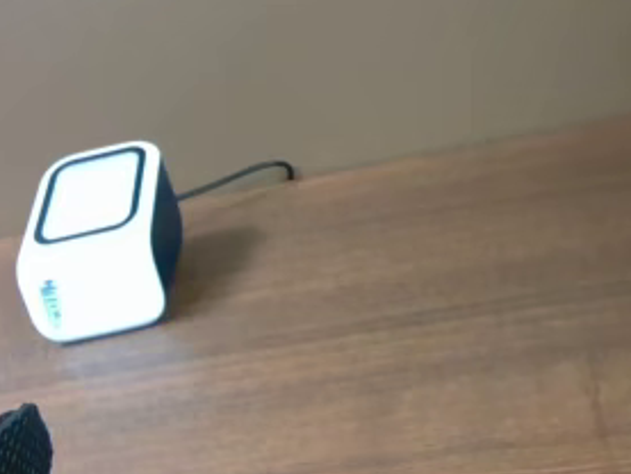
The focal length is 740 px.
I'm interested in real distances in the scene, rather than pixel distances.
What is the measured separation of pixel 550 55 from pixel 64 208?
1.234 feet

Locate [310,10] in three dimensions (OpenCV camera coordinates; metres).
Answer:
(-0.003, -0.176, 0.565)

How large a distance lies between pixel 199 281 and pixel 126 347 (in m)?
0.071

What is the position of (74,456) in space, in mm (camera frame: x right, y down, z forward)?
(-123, 113, 410)

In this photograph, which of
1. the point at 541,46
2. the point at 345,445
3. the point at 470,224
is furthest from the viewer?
the point at 541,46

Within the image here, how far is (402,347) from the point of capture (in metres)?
0.408

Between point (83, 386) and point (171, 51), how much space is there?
0.271 meters

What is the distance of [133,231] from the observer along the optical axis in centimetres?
48.5

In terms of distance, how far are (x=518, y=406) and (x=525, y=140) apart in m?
0.296

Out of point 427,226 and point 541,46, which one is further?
point 541,46

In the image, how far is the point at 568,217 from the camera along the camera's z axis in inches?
18.54

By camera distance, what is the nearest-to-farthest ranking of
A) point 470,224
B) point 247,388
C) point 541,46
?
1. point 247,388
2. point 470,224
3. point 541,46

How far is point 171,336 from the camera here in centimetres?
48.3

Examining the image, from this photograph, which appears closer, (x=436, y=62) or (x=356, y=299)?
(x=356, y=299)

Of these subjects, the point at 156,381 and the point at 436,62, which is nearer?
the point at 156,381

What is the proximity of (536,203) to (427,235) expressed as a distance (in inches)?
3.11

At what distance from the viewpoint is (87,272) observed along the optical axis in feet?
1.584

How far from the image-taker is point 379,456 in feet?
1.138

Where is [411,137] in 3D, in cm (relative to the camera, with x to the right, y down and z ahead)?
(8.1, -8.3, 61.2)

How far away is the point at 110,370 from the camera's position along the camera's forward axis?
1.541 feet

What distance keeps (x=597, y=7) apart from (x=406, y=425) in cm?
36.5

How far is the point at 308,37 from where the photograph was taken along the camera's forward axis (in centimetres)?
57.8

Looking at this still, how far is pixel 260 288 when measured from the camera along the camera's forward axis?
50.5cm
